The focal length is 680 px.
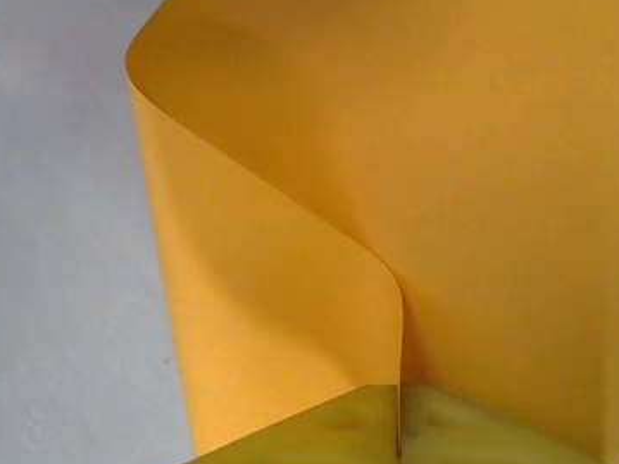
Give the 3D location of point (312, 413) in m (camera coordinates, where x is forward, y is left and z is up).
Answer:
(0.084, -0.001, -0.022)

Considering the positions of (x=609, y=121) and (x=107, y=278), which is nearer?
(x=609, y=121)

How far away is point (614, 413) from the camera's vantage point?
3.02 inches

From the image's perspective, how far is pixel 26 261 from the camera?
17.3cm

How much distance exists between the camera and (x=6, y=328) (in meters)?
0.18

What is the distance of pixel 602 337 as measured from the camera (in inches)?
3.03

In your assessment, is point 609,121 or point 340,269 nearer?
point 609,121

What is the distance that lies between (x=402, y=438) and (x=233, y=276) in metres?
0.05

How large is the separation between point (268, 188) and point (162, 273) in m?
0.03

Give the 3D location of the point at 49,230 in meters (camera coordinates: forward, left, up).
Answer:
(0.165, 0.060, 0.001)

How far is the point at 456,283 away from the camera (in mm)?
90

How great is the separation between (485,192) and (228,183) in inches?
1.84

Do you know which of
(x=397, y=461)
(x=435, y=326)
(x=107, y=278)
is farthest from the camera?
(x=107, y=278)

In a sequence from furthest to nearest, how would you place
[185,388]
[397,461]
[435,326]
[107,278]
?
1. [107,278]
2. [185,388]
3. [435,326]
4. [397,461]

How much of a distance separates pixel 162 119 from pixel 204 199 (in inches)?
0.75

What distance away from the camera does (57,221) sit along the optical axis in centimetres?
16.1

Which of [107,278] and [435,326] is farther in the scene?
[107,278]

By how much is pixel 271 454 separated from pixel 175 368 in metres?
0.06

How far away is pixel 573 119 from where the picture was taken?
7.7 cm

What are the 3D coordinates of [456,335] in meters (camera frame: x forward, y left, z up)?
(0.091, -0.020, -0.014)

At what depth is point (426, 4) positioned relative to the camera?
0.291 ft

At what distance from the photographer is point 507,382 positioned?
8.6cm

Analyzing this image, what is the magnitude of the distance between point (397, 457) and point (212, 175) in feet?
0.20
